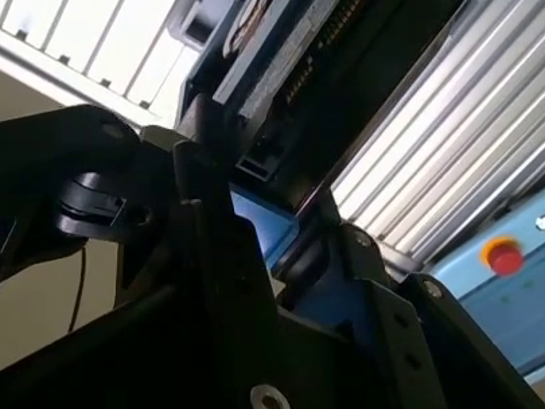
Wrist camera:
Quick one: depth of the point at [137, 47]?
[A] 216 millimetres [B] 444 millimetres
B

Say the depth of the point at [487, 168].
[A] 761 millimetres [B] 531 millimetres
B

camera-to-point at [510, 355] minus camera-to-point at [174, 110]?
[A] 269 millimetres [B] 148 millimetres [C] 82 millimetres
B

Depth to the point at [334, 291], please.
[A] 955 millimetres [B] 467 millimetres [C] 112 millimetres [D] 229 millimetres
C

